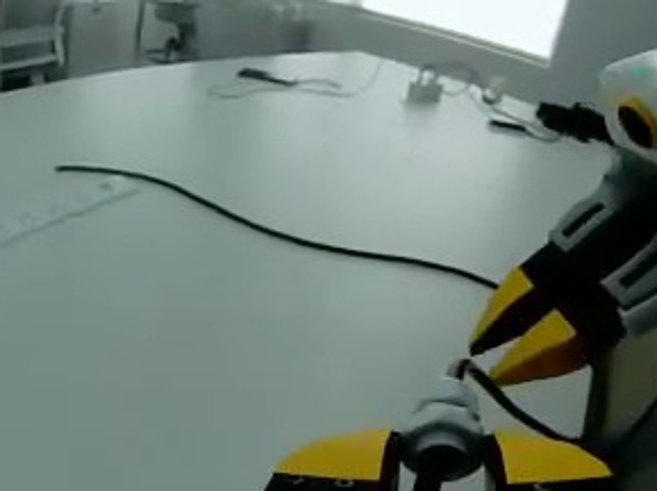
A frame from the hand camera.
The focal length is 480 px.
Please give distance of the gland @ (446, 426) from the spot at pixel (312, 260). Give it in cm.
It comes to 42.3 centimetres.

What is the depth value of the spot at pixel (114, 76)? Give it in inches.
It's 43.3 inches away.

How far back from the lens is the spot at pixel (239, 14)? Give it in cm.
172.3 centimetres from the camera.

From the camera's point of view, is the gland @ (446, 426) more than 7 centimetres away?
Yes.

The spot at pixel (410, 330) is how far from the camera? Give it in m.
I'd estimate 0.448 metres.

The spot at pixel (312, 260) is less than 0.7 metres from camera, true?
Yes.

